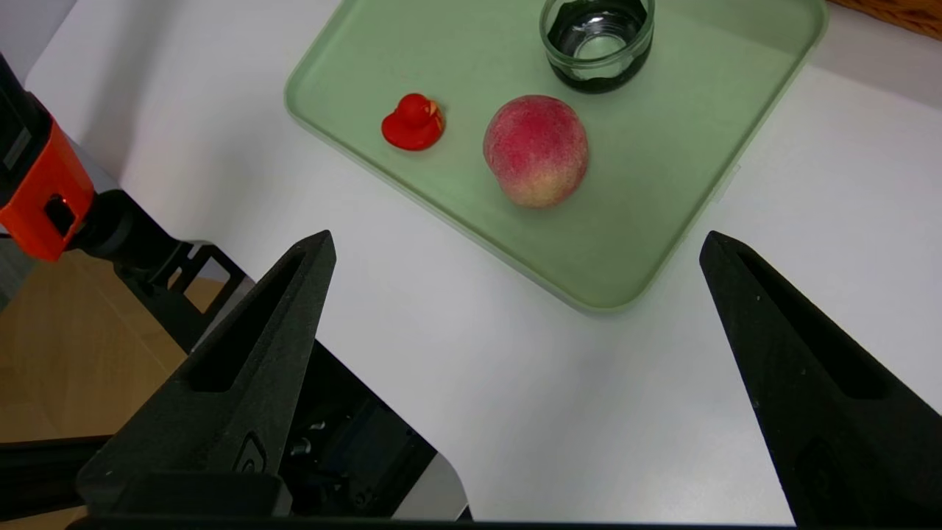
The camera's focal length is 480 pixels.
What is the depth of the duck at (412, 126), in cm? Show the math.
Physical span ≈ 4.8 cm
Endpoints: (396, 146), (435, 101)
Span in pixels = √((435 − 396)² + (146 − 101)²) = 60 px
Depth = focal length × physical span ÷ span in pixels = 480 × 4.8 ÷ 60 = 38.4 cm
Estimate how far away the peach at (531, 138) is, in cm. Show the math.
Physical span ≈ 7.4 cm
Endpoints: (510, 102), (566, 198)
Span in pixels = √((566 − 510)² + (198 − 102)²) = 111 px
Depth = focal length × physical span ÷ span in pixels = 480 × 7.4 ÷ 111 = 32.0 cm
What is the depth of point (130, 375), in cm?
148.0
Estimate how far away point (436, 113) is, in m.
0.381
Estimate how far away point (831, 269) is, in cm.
29.4
